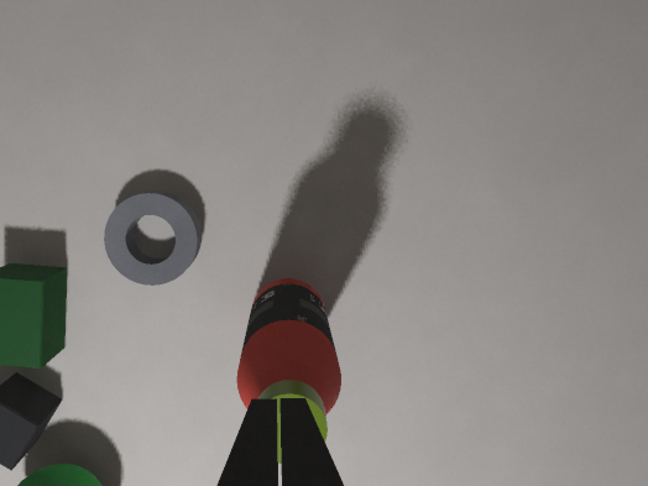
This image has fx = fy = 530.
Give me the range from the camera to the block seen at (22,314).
approx. 0.31 m
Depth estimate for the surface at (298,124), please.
approx. 0.34 m
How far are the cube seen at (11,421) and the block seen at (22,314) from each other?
approx. 0.07 m
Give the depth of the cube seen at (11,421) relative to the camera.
approx. 0.32 m
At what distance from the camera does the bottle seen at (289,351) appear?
approx. 0.24 m
